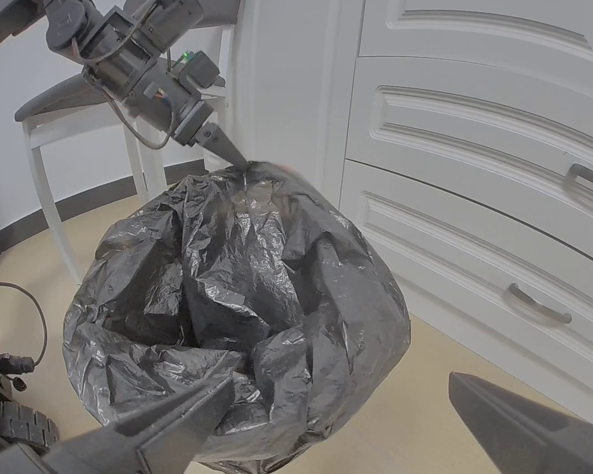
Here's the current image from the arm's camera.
Operator: Judge whether the spot at pixel x=222, y=117 lies more than 0.4 meters away from the camera. Yes or no?
Robot: yes
Operator: In three-dimensional space, how far apart are the spot at pixel x=404, y=93 and the spot at pixel x=370, y=55, in m? Digits only.
Robot: 0.095
Operator: Say the depth of the spot at pixel x=404, y=93. (Unit: m) Digits only.
Robot: 0.300
